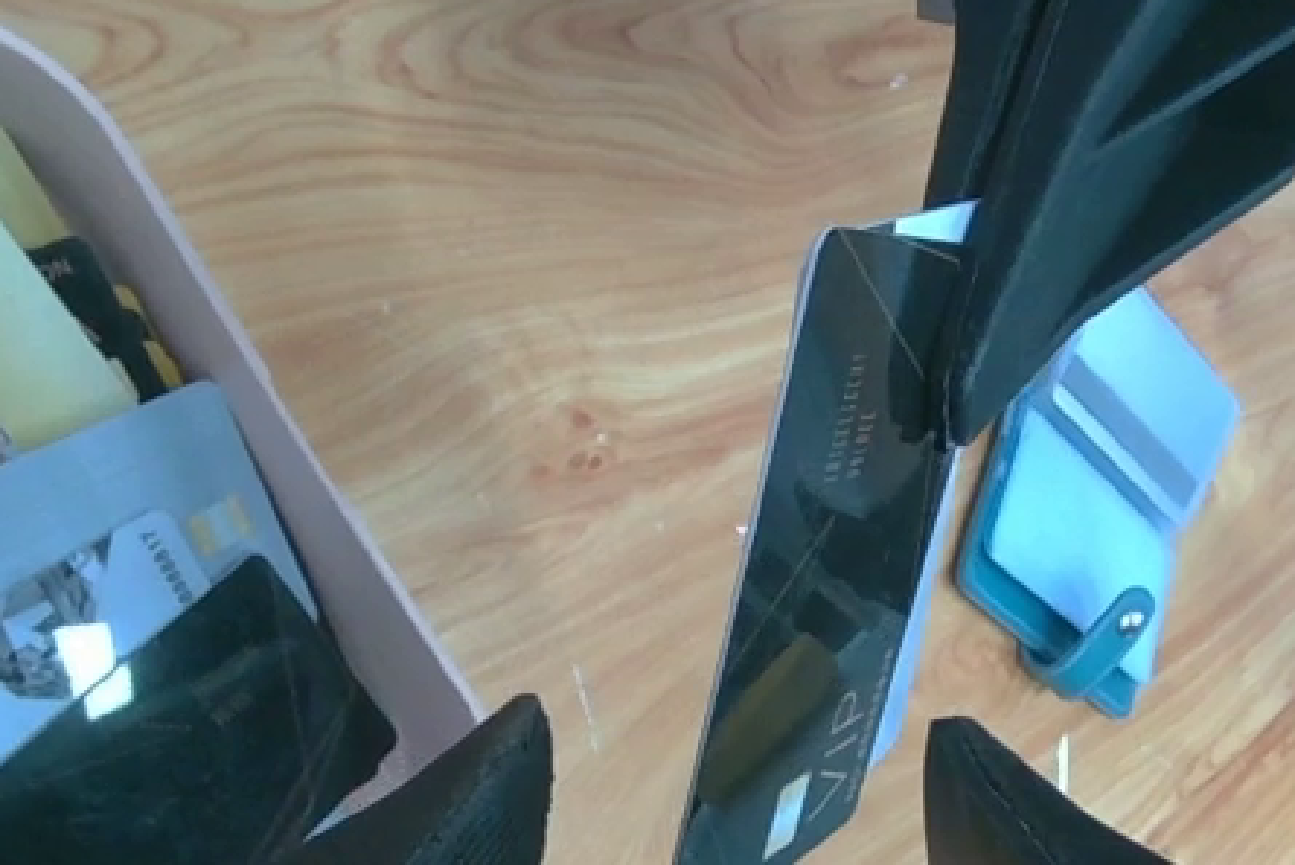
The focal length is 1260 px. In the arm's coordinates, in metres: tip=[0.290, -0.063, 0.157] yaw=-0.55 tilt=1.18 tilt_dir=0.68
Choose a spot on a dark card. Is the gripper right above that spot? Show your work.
Dark card: at (854, 464)
Going straight down, the gripper lands at: (736, 720)
Gap right in the picture: about 0.007 m
Gap up in the picture: about 0.030 m
Picture right, in the arm's axes = (cos(yaw), sin(yaw)) = (cos(-0.55), sin(-0.55)) = (0.853, -0.523)
Picture up, in the arm's axes = (-sin(yaw), cos(yaw)) = (0.523, 0.853)
Move = gap right * picture right + gap up * picture up = 0.007 * (0.853, -0.523) + 0.030 * (0.523, 0.853) = (0.022, 0.022) m
Goal = tip + move = (0.290, -0.063) + (0.022, 0.022) = (0.312, -0.041) m
Length of the move = sqrt(0.022^2 + 0.022^2) = 0.031 m
Lined up (within 0.02 m)? 0.031 >= 0.02, so no
